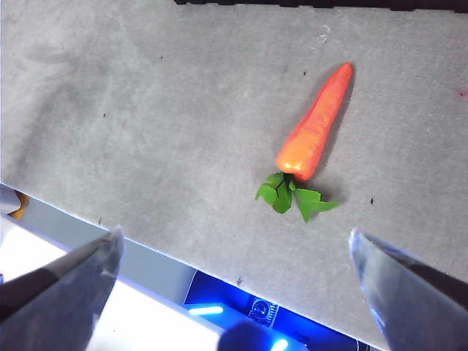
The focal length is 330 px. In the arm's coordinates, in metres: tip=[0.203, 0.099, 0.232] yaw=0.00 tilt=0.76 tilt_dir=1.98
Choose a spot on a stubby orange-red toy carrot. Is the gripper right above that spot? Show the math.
Stubby orange-red toy carrot: at (300, 155)
Where the gripper would land: (317, 265)
Error right in the image ≈ -0.005 m
Error up in the image ≈ 0.106 m
Image right, in the arm's axes = (cos(yaw), sin(yaw)) = (cos(0.00), sin(0.00)) = (1.000, 0.000)
Image up, in the arm's axes = (-sin(yaw), cos(yaw)) = (0.000, 1.000)
Move = error right × image right + error up × image up = -0.005 × (1.000, 0.000) + 0.106 × (0.000, 1.000) = (-0.005, 0.106) m
Target = tip + move = (0.203, 0.099) + (-0.005, 0.106) = (0.198, 0.205) m
Length of the move = √((-0.005)² + 0.106²) = 0.106 m
Lined up (within 0.02 m)? 0.106 ≥ 0.02, so no
